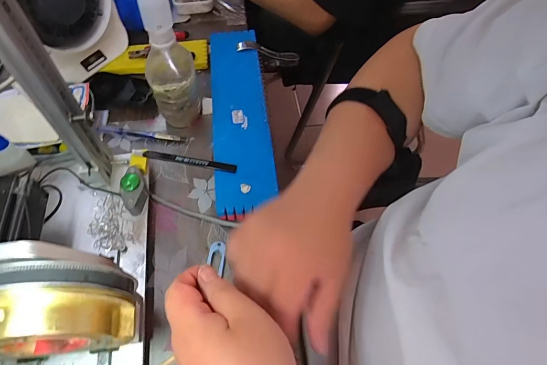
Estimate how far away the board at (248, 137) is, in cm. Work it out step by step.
Endpoints: (236, 31), (246, 215)
Physical size ≈ 27.4 cm
Size in the image = √((246 − 236)² + (215 − 31)²) = 184 px
Focal length ≈ 350 px
Depth = focal length × physical size ÷ size in the image = 350 × 27.4 ÷ 184 = 52.1 cm
